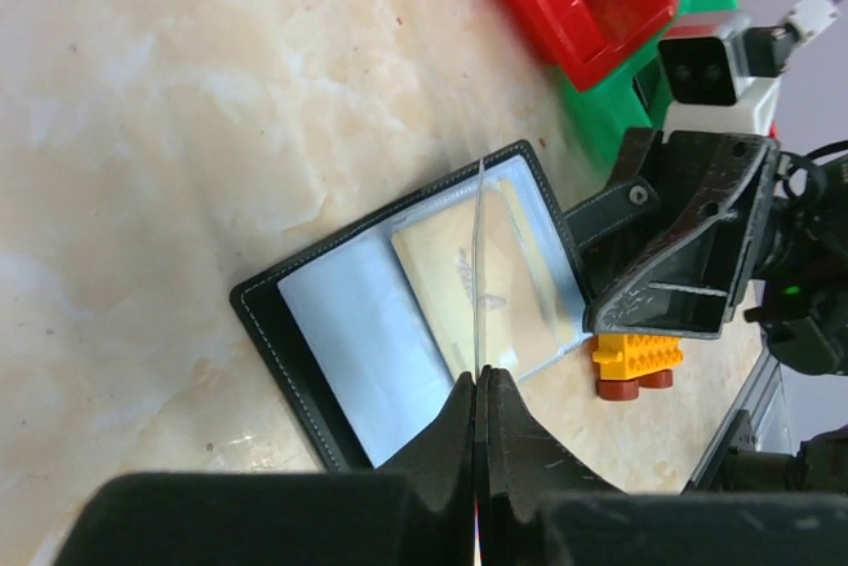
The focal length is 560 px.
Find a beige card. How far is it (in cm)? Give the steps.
Position in the image: (520, 303)
Edges: (447, 207), (522, 373)
Span in pixels = sqrt((522 - 447)**2 + (373 - 207)**2) = 182 px
Actual span ~ 8.7 cm
Distance = focal length * actual span / span in pixels = 560 * 8.7 / 182 = 26.8 cm
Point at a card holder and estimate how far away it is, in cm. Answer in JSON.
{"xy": [266, 306], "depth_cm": 19.4}
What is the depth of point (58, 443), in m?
0.15
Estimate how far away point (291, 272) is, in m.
0.20
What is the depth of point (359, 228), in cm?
22.7
